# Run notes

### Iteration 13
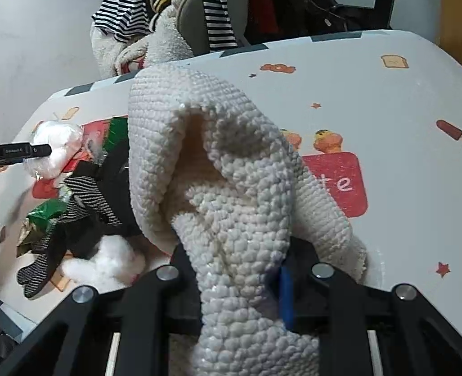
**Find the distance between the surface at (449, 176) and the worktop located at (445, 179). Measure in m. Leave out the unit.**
0.006

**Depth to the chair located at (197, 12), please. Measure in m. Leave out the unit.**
0.607

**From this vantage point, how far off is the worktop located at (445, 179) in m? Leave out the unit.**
0.203


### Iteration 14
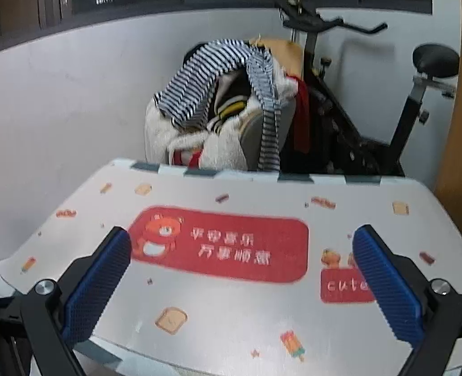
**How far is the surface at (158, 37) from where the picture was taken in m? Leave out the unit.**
1.126

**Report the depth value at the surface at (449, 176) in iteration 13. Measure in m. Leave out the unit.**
0.202

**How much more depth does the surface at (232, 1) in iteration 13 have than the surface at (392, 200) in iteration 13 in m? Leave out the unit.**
0.458

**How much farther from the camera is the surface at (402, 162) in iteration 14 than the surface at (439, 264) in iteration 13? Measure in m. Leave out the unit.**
1.037

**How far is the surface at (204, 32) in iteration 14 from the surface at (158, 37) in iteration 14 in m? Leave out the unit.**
0.242

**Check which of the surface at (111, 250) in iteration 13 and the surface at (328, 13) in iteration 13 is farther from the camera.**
surface at (328, 13) in iteration 13

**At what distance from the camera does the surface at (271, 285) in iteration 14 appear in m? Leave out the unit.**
0.440

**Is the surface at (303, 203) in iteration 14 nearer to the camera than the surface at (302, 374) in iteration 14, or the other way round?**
surface at (302, 374) in iteration 14

